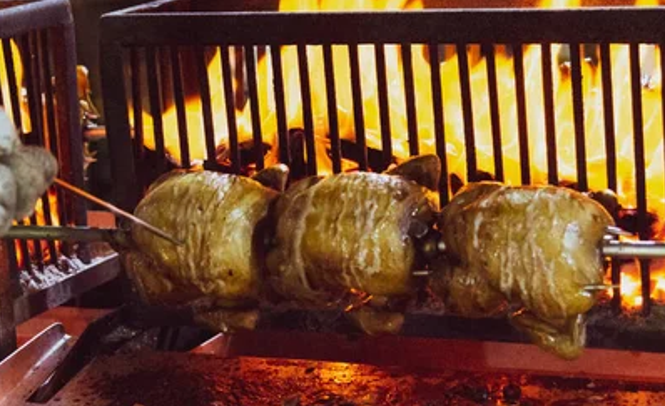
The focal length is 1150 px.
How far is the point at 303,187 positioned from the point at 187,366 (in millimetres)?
666

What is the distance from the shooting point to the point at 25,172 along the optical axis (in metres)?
1.93

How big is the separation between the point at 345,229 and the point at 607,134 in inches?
24.2

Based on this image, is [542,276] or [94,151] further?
[94,151]

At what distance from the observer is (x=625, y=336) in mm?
2636

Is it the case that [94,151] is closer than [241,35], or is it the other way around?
[241,35]

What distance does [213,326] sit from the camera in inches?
104

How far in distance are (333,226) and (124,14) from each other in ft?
2.59

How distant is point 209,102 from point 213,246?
0.45 meters

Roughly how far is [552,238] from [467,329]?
0.57m

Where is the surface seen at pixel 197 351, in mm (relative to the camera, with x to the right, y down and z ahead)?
(-363, 401, 3081)

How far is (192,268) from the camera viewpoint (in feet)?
8.16

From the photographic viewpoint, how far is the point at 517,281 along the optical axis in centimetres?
226

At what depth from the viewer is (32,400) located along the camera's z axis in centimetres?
274

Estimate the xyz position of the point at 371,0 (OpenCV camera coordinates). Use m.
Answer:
(0.11, -0.56, 3.17)

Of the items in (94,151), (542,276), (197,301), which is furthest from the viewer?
(94,151)

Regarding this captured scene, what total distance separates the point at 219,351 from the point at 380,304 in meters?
0.75

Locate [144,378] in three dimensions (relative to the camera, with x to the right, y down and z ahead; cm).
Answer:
(-47, 44, 285)

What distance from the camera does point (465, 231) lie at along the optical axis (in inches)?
92.2

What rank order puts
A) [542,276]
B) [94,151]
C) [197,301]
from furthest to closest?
1. [94,151]
2. [197,301]
3. [542,276]

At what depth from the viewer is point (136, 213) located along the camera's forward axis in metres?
2.59

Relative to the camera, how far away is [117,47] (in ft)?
9.04

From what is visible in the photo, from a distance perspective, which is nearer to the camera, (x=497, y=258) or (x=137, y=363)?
(x=497, y=258)
